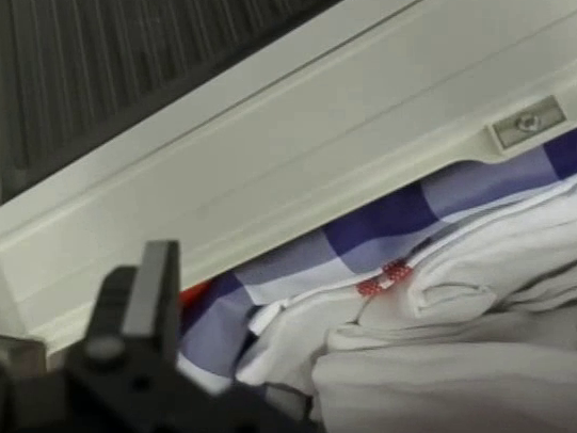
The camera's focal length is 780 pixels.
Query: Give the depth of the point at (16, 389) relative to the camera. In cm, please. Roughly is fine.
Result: about 11 cm
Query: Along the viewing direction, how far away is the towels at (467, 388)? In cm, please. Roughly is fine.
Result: about 35 cm
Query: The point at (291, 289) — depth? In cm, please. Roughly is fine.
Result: about 33 cm
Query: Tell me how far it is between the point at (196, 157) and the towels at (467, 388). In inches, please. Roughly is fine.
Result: about 7 in
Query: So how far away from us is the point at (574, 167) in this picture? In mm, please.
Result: about 268 mm
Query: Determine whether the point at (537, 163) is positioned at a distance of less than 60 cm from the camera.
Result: yes
